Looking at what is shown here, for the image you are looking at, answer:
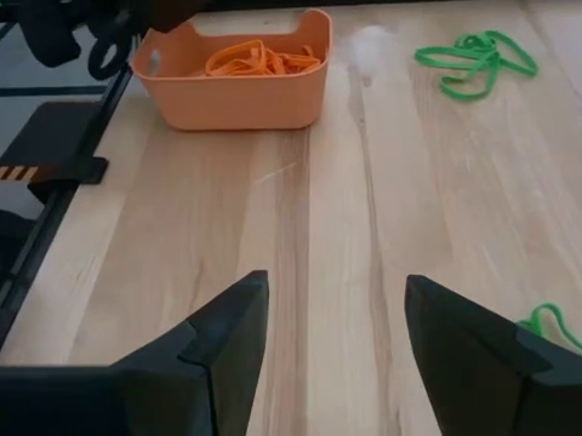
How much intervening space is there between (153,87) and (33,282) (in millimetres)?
160

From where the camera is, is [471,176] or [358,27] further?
[358,27]

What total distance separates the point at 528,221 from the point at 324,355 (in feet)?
0.55

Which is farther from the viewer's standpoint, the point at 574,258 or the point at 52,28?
the point at 52,28

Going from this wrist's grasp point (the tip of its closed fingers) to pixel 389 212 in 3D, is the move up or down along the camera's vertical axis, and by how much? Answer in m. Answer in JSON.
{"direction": "up", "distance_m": 0.023}

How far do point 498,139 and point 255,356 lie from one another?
297 millimetres

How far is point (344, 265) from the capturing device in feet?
0.83

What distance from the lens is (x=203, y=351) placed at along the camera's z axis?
0.06 metres

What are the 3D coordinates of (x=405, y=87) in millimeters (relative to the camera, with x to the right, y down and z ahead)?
(105, -120, 358)

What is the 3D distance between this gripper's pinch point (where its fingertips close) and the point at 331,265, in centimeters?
14.5

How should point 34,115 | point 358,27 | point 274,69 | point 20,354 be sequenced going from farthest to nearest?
point 34,115
point 358,27
point 274,69
point 20,354

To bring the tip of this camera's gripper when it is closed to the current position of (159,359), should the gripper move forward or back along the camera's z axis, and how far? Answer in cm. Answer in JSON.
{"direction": "back", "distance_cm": 4.8}

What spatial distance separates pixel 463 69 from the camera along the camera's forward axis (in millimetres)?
367

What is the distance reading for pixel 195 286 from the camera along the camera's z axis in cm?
25.2

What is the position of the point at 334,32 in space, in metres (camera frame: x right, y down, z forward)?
(0.047, -0.202, 0.427)

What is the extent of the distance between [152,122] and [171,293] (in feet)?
0.57

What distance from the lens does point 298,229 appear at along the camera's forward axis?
0.894ft

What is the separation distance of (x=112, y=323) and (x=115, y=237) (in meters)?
0.07

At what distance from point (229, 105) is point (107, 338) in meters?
0.18

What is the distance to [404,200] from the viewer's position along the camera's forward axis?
0.28 metres

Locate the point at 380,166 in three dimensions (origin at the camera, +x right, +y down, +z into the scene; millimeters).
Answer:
(69, -40, 302)

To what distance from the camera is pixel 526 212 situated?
26.5 cm

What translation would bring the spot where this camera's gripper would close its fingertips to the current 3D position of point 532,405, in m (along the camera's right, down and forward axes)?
(0.021, 0.008, -0.053)

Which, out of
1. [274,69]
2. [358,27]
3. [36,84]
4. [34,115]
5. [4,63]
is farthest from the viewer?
[4,63]

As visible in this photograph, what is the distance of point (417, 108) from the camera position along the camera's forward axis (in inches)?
13.35

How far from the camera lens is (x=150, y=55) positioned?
332 millimetres
